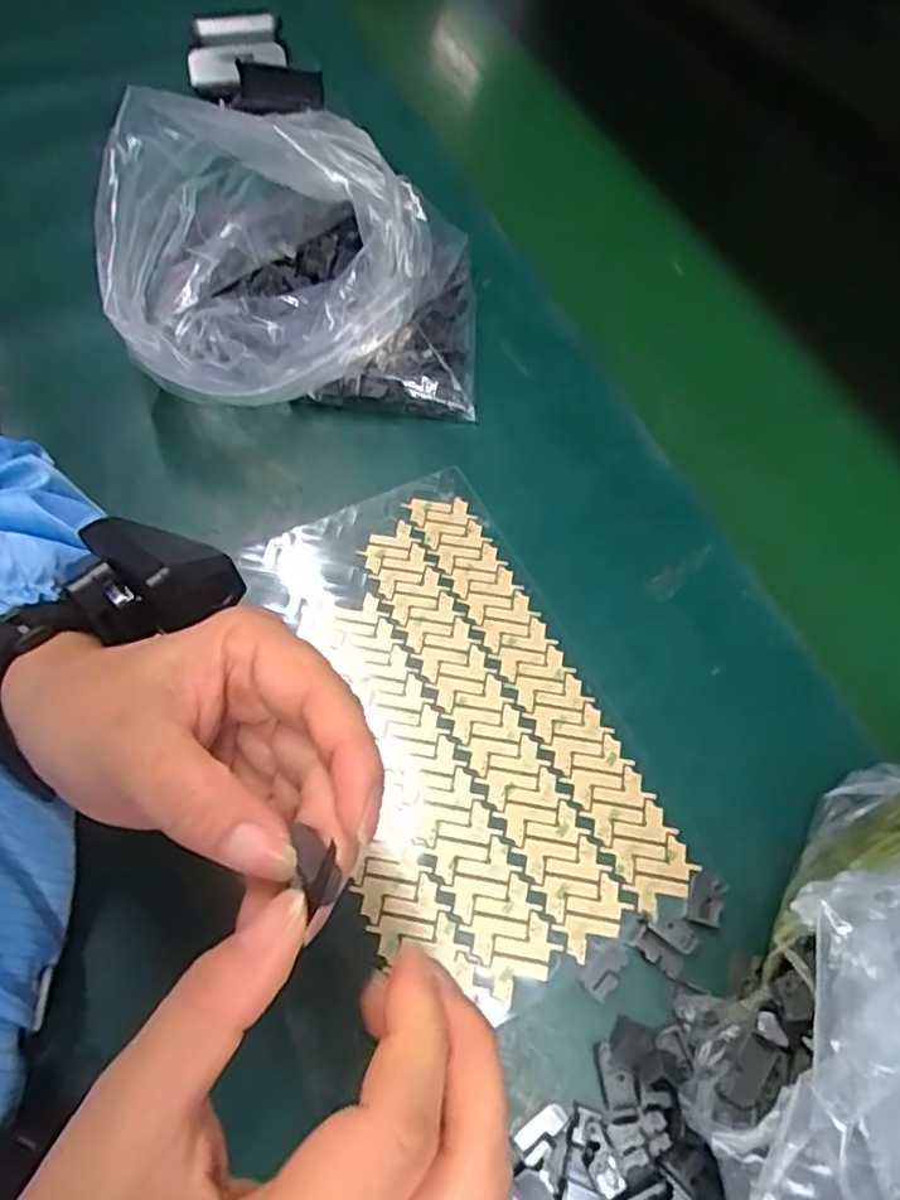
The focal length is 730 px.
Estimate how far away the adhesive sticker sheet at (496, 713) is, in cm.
34.3
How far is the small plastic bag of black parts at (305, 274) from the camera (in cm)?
41.8
